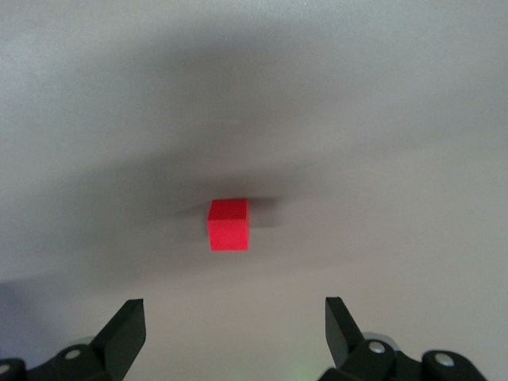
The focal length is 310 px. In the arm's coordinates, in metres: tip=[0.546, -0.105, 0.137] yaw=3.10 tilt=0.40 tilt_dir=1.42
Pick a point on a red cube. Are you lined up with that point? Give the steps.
Red cube: pixel (228, 214)
Going straight down, the gripper lands at: (249, 181)
Error right in the picture ≈ -0.018 m
Error up in the picture ≈ -0.021 m
Picture right, in the arm's axes = (cos(yaw), sin(yaw)) = (cos(3.10), sin(3.10)) = (-0.999, 0.042)
Picture up, in the arm's axes = (-sin(yaw), cos(yaw)) = (-0.042, -0.999)
Move = error right · picture right + error up · picture up = -0.018 · (-0.999, 0.042) + (-0.021) · (-0.042, -0.999) = (0.019, 0.020) m
Goal = tip + move = (0.546, -0.105) + (0.019, 0.020) = (0.565, -0.085) m
Length of the move = √(0.019² + 0.020²) = 0.028 m
Lined up (within 0.02 m)? 0.028 ≥ 0.02, so no
